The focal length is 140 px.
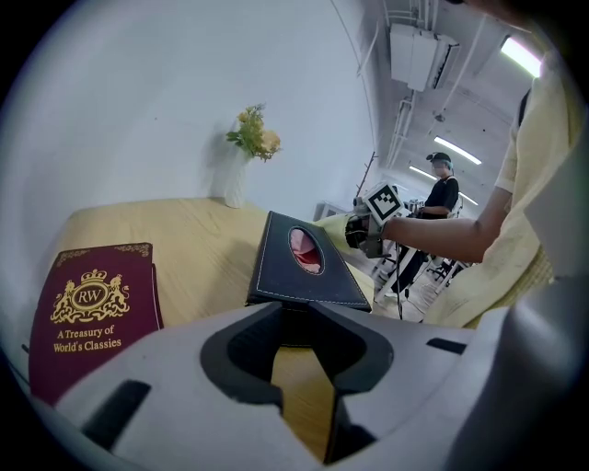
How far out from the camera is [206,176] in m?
0.42

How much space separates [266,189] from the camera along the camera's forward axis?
0.71 m

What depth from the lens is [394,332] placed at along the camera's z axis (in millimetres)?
53

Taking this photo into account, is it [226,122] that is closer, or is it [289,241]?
[289,241]

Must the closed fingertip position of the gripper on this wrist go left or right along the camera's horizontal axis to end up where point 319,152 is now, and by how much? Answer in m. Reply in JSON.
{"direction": "right", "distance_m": 0.186}

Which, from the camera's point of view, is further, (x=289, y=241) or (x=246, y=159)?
(x=246, y=159)

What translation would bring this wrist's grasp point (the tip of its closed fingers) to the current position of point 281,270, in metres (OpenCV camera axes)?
(-0.021, -0.018, 0.023)

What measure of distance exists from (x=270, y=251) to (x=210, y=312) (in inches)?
4.67

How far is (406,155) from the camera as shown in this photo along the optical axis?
3.57 m

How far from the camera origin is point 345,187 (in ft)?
6.46

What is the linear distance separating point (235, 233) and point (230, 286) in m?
0.17

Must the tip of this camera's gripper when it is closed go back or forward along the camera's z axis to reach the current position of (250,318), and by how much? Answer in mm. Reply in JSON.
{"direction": "back", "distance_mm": 38}

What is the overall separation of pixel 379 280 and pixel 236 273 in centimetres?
225.4

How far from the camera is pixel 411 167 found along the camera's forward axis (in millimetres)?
3616

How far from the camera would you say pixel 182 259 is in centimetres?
20.0

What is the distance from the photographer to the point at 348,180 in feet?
6.38

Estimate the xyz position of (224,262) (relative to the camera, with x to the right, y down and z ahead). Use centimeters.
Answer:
(-13.0, 5.1, 23.9)

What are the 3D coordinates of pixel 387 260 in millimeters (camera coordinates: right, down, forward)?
(1806, 501, 2366)

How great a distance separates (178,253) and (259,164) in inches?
20.86

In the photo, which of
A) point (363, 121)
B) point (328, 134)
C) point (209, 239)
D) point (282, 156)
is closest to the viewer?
point (209, 239)

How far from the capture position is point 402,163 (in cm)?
374.6

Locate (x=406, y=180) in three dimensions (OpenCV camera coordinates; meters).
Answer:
(3.952, -1.917, 3.943)

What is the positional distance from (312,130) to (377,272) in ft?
7.11

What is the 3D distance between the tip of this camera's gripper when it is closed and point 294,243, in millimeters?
80

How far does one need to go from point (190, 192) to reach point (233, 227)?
0.23m

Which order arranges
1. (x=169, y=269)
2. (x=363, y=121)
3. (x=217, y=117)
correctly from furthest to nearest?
(x=363, y=121), (x=217, y=117), (x=169, y=269)
